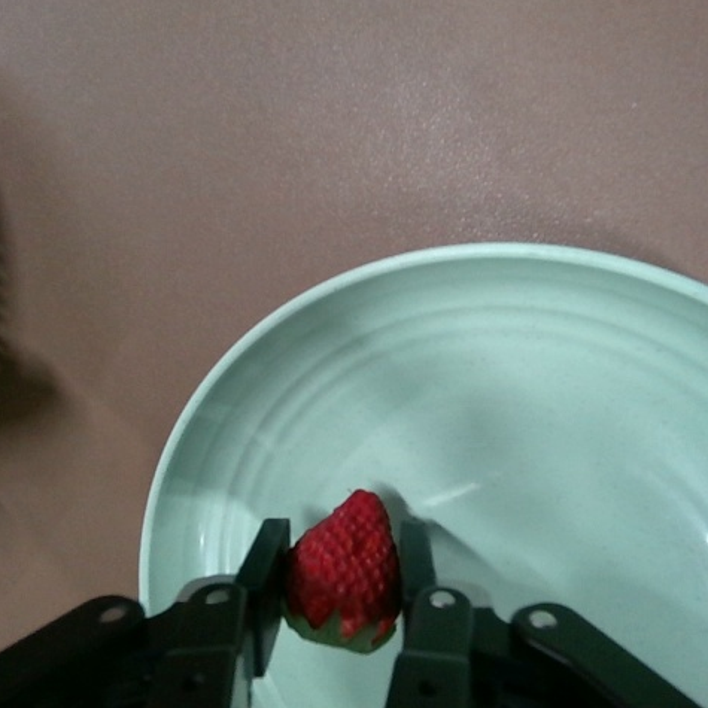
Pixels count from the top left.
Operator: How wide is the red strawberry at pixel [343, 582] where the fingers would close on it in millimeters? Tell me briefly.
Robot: The physical width of the red strawberry at pixel [343, 582] comes out to 27 millimetres.
